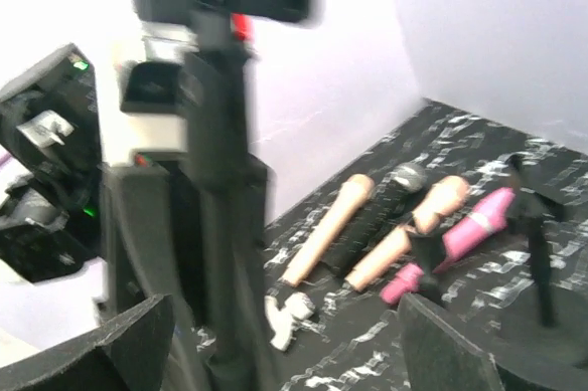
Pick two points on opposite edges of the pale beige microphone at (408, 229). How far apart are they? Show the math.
True span ~ 23.6 cm
Opposite edges: (347, 282), (464, 181)
Span in the image = sqrt((464 - 347)**2 + (282 - 181)**2) = 155 px
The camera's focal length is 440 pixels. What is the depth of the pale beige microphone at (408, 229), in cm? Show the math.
Distance = focal length * true span / span in the image = 440 * 23.6 / 155 = 67.0 cm
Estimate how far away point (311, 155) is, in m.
0.90
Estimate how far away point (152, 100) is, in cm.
18.9
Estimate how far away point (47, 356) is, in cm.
9.1
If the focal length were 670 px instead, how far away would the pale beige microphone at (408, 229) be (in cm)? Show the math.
Distance = focal length * true span / span in the image = 670 * 23.6 / 155 = 102.0 cm
